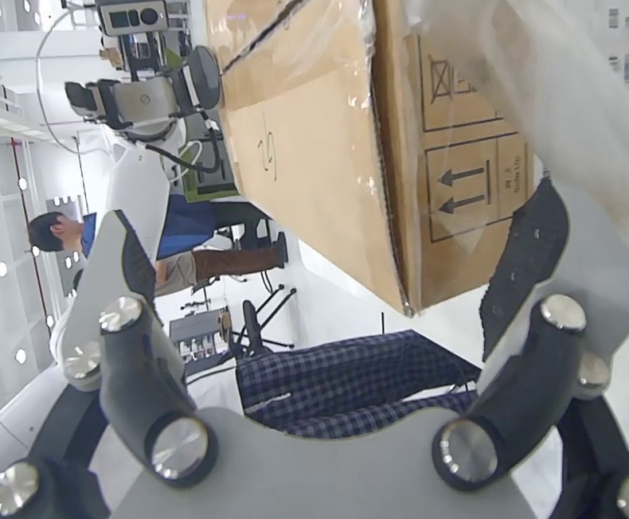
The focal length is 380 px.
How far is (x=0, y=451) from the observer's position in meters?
0.463

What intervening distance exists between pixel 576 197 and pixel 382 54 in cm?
6.8

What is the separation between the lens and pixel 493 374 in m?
0.077

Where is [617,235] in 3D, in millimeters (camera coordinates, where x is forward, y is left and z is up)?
(78, -67, 4)

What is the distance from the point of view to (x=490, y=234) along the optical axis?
0.133 m

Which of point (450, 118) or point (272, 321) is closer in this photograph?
point (450, 118)

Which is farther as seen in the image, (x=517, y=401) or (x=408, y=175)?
(x=408, y=175)

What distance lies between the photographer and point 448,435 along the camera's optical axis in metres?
0.061

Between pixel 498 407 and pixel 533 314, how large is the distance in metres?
0.019

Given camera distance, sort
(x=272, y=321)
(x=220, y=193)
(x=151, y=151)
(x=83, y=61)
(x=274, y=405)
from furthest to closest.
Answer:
(x=83, y=61) → (x=272, y=321) → (x=220, y=193) → (x=274, y=405) → (x=151, y=151)

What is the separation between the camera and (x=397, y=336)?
86.8cm

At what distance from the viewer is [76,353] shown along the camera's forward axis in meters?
0.087

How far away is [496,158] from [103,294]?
0.406 feet

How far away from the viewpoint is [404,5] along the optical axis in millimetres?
94

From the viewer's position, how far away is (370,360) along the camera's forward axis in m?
0.816

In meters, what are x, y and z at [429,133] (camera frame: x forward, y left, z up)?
(0.112, -0.035, 0.039)

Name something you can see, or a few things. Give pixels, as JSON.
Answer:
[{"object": "box", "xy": [306, 102]}]

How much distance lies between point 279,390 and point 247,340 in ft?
9.219
